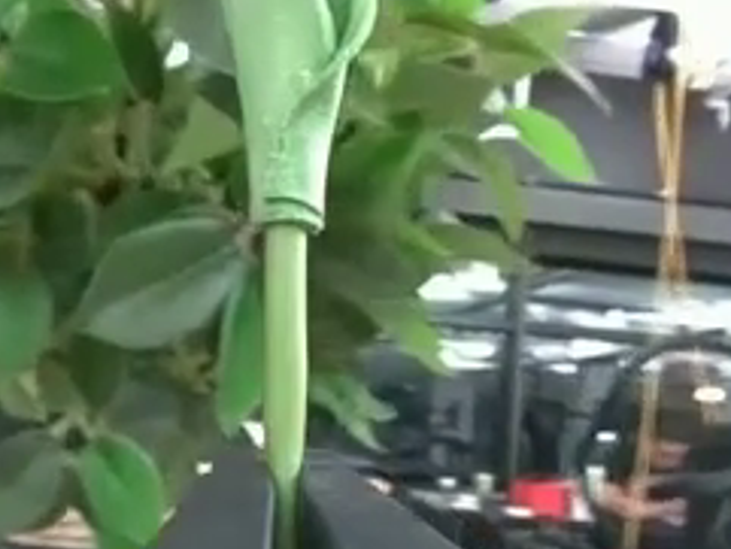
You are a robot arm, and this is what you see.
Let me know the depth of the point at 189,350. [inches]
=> 8.4 inches.
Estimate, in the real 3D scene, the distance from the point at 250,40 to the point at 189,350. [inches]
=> 4.4 inches.
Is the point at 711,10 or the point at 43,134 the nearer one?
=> The point at 43,134.
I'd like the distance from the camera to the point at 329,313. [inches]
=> 10.0 inches.
